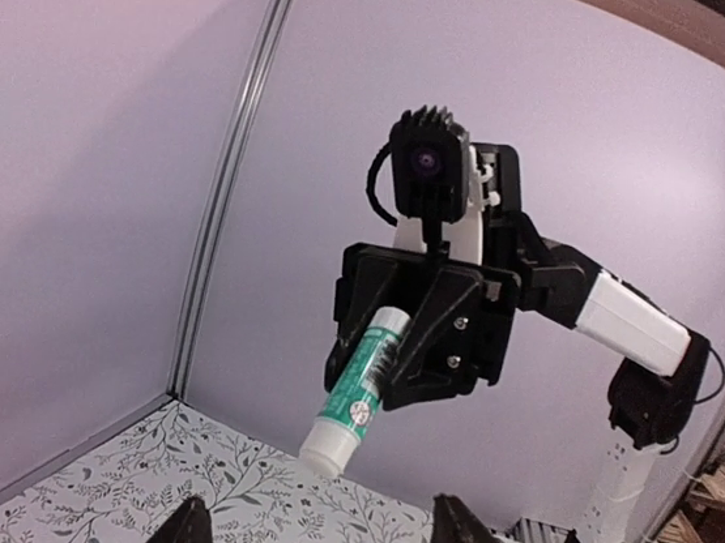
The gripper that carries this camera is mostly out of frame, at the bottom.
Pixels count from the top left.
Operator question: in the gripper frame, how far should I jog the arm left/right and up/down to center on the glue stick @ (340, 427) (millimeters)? 6 mm to the right and 22 mm down
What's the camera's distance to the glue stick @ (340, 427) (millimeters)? 152 mm
